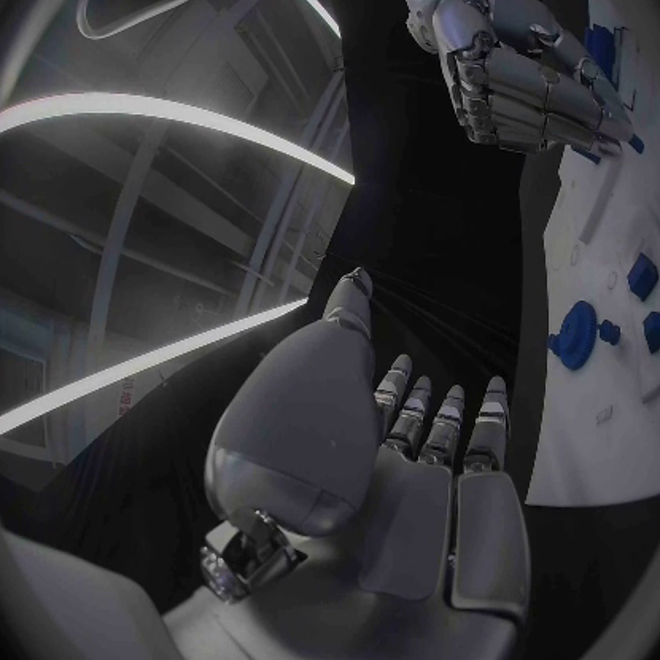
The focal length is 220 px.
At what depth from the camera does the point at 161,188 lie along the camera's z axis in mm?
1651

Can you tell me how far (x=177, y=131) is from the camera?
1.535 meters

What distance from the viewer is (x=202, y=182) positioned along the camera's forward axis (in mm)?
2006

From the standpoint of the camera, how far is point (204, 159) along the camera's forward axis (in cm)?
190.4

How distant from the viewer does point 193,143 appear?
173.0 cm

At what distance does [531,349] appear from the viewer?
0.238 meters
